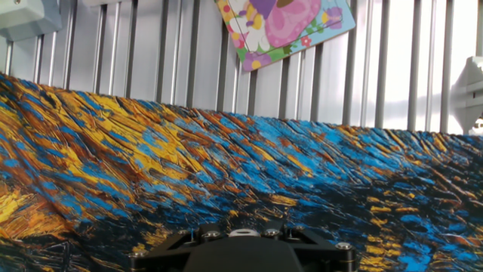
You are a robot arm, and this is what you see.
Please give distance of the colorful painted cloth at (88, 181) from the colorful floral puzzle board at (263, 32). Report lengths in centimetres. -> 29.3 cm
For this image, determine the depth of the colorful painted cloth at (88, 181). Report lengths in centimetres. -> 43.9 cm
